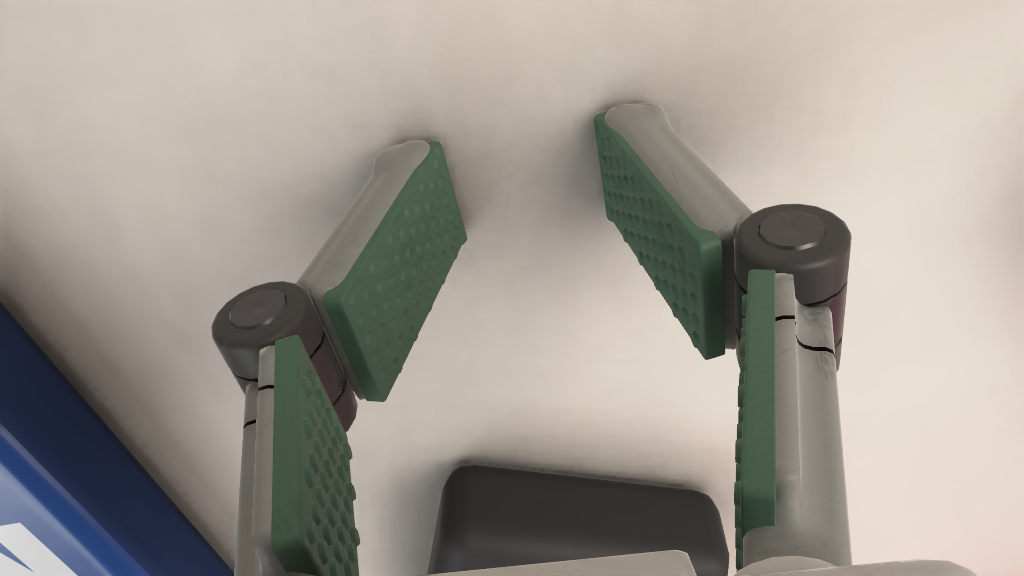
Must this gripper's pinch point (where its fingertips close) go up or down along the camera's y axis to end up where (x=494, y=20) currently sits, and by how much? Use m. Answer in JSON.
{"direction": "up", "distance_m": 0.032}

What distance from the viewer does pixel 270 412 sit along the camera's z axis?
105 mm

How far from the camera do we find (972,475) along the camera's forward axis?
0.737 feet

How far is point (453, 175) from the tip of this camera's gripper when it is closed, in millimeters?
18

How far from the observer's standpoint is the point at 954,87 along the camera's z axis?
152 mm

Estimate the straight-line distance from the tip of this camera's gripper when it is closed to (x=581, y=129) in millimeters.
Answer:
18

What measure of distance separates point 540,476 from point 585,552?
0.081 feet

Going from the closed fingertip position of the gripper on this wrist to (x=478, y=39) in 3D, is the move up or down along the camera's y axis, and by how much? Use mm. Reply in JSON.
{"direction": "up", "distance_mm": 29}

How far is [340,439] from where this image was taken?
12.2 cm

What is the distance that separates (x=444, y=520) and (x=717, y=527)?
0.246 ft

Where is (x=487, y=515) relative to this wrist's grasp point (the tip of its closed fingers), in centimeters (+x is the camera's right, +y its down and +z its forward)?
(-0.9, 7.7, 4.7)

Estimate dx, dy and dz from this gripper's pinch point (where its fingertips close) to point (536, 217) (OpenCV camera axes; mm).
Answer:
(2, 3, 14)

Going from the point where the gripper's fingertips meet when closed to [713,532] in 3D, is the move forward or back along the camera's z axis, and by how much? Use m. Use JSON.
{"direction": "forward", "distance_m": 0.056}

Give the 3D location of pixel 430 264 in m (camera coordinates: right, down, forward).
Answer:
(-0.016, -0.005, 0.152)

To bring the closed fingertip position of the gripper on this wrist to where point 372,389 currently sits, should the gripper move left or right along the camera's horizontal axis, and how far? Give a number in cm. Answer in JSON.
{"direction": "left", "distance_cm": 2.7}

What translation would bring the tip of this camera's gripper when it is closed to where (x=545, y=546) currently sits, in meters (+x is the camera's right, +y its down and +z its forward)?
(0.006, 0.085, 0.045)

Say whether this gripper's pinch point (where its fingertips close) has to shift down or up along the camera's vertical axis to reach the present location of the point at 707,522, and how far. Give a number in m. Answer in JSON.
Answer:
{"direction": "down", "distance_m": 0.082}

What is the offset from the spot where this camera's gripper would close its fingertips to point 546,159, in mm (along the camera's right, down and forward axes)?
(4, -9, 6)

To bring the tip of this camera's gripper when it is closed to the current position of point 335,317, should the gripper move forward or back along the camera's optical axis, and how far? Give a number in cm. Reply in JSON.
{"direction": "back", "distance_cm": 3.3}

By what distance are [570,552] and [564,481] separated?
21mm
